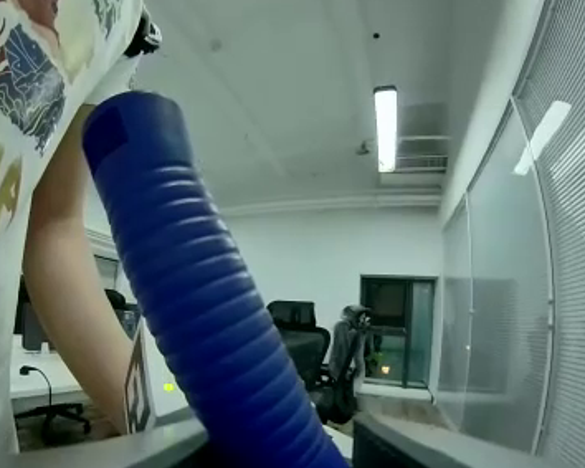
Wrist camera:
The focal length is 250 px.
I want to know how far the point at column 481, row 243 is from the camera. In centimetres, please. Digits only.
201.7
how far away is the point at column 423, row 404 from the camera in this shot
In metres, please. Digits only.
2.818
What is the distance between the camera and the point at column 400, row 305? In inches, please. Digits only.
152.1
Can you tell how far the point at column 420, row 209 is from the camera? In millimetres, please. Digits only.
4045
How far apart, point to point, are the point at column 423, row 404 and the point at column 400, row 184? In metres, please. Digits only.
3.503
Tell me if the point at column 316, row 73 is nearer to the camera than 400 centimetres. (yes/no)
Yes.
